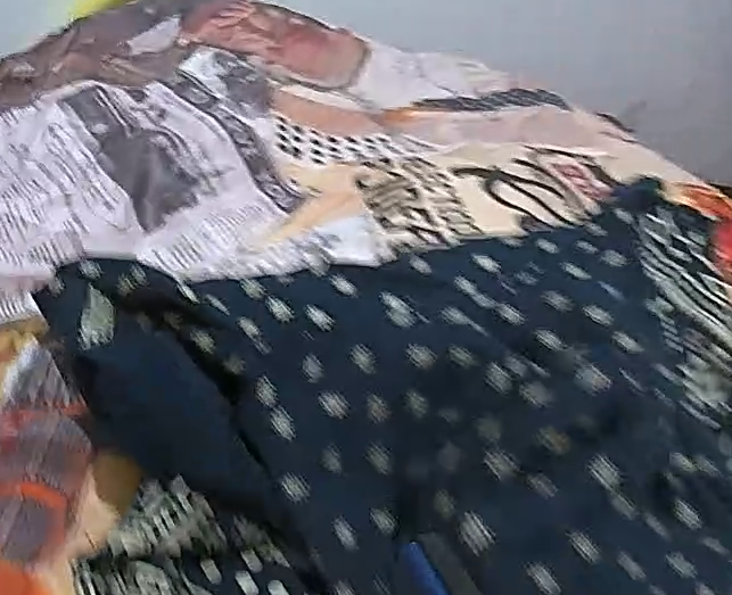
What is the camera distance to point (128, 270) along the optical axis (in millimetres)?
366

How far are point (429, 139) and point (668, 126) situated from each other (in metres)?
1.551

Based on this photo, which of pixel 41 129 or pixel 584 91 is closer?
pixel 41 129

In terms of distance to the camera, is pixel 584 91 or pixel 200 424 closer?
pixel 200 424

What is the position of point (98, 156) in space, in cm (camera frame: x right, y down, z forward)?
(-21.2, -11.9, 53.1)

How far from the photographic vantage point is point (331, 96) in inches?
26.60

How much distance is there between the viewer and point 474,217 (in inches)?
19.94

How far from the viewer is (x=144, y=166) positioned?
0.538m

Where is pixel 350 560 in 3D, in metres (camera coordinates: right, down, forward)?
(-0.004, 0.125, 0.320)

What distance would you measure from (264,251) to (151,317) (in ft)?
0.472

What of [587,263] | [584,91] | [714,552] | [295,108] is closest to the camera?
[714,552]

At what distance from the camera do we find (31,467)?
31.1 centimetres

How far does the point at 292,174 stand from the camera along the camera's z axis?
597mm

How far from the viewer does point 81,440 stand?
332 mm

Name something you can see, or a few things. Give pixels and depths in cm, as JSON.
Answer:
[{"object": "printed bedspread", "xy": [192, 147], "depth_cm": 56.3}]

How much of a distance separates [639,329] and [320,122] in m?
0.370

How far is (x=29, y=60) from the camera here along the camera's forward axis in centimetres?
59.5
